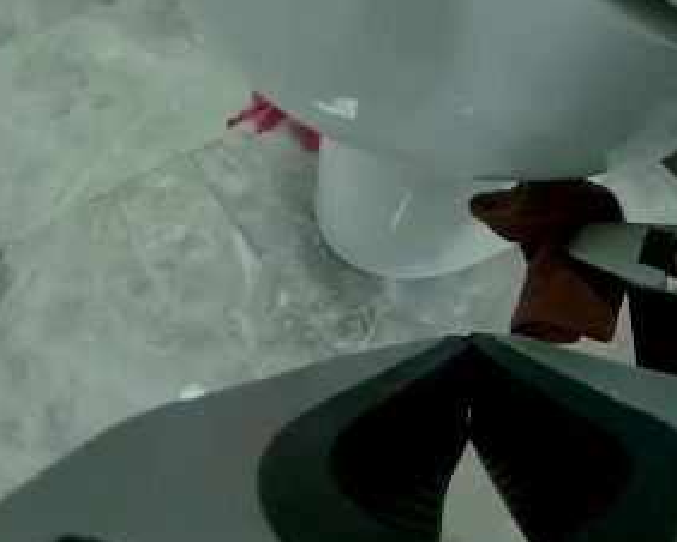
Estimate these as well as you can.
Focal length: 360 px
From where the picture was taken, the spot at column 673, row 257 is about 5 inches away.
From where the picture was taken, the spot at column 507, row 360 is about 4 inches away.
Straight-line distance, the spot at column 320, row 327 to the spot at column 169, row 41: 21 inches.
